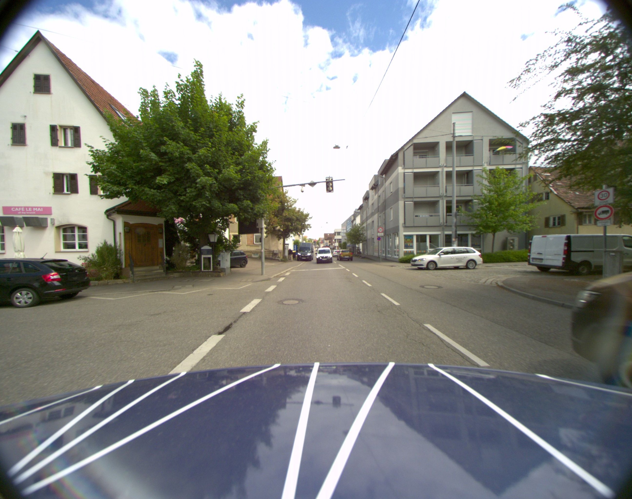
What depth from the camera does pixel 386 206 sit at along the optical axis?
91.2ft

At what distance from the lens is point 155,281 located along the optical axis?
37.9 ft

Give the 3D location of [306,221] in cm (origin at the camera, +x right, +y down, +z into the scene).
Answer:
(-135, -376, 2734)

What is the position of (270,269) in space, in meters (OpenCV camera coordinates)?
(-3.86, 1.44, 18.26)

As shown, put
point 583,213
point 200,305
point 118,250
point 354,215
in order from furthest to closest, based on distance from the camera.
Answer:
point 354,215 > point 583,213 > point 118,250 > point 200,305

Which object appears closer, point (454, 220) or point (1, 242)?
point (1, 242)

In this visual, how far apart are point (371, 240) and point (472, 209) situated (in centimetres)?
1813

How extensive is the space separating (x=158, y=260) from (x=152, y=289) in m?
3.33

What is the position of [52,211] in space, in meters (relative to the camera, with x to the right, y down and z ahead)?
(-13.96, -2.13, 11.70)

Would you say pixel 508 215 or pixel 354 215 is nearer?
pixel 508 215

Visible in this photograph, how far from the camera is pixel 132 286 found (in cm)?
1067

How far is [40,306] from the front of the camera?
281 inches

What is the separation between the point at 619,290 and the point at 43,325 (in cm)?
1522

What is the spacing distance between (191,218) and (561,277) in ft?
62.5

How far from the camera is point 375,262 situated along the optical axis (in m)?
25.0

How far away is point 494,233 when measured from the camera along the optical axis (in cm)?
1892

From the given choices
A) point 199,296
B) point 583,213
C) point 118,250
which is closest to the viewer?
point 199,296

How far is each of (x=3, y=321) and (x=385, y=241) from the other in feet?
95.9

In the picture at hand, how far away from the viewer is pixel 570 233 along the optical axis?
17998 millimetres

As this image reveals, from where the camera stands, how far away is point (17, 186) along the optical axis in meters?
11.5

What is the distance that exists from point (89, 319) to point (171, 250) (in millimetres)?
9372

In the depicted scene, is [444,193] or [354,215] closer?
[444,193]

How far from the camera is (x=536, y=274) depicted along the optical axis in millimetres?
11877
